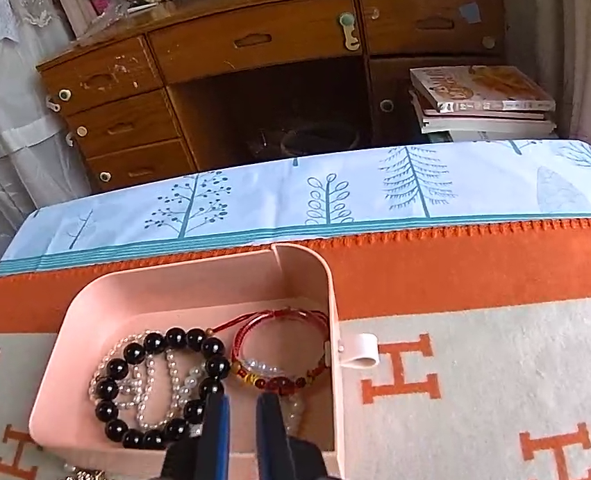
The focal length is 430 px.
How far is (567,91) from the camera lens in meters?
0.65

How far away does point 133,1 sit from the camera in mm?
1160

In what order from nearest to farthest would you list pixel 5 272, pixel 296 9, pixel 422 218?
pixel 422 218 < pixel 5 272 < pixel 296 9

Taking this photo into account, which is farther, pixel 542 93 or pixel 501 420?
pixel 542 93

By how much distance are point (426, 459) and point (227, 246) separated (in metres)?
0.22

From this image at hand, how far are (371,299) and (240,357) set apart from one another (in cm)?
9.3

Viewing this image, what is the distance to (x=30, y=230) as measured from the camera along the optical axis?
0.43m

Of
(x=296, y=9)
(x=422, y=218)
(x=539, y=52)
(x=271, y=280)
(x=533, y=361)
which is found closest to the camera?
(x=533, y=361)

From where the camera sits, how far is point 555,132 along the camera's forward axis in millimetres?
675

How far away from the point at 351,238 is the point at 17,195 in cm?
121.9

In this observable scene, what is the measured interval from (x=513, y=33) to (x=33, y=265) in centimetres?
101.4

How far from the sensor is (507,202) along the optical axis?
32.3 centimetres

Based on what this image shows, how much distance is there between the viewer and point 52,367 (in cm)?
22.2

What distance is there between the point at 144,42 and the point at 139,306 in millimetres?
840

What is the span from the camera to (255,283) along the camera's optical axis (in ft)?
0.90

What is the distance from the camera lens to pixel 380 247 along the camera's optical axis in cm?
30.6

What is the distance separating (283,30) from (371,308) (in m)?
0.80

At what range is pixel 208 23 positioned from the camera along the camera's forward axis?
2.865 ft

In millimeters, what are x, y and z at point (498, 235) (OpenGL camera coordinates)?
(154, 7, -296)

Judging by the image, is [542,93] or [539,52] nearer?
[542,93]

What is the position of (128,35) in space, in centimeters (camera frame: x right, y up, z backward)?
(-37.9, 50.6, -88.4)

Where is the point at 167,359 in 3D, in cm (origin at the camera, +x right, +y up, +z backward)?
(-8.2, -7.7, -25.8)

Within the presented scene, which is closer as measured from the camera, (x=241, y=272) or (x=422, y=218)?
(x=241, y=272)
